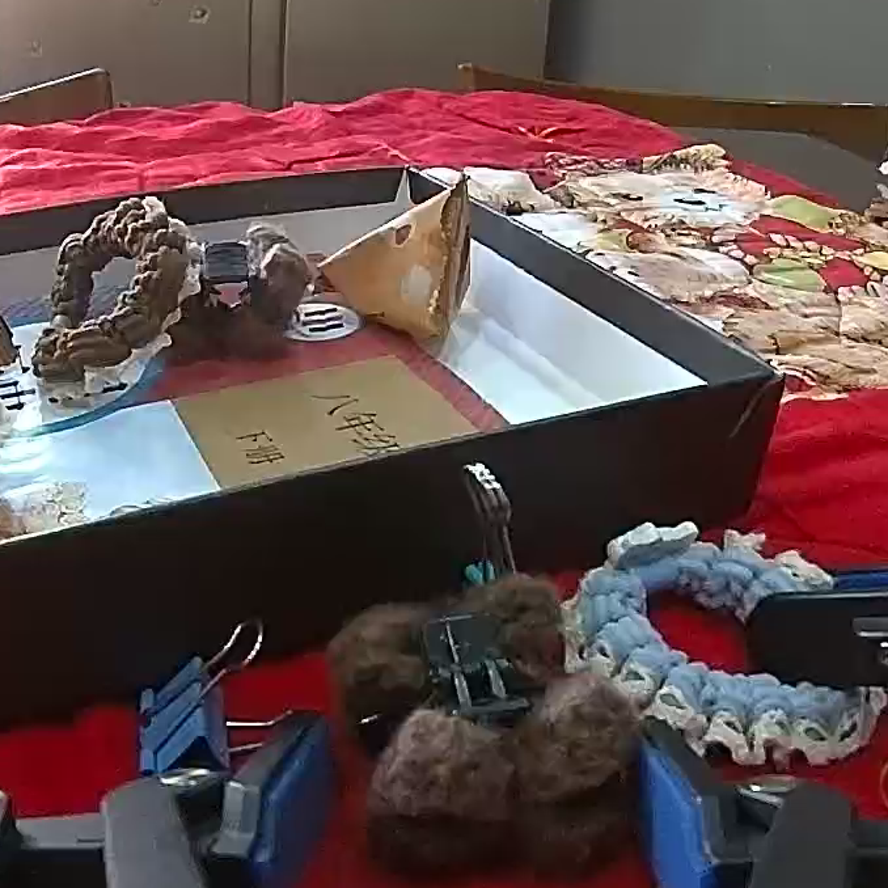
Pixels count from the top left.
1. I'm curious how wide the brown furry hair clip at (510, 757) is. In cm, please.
approx. 3.9 cm
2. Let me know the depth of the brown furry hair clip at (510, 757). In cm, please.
approx. 14.0 cm
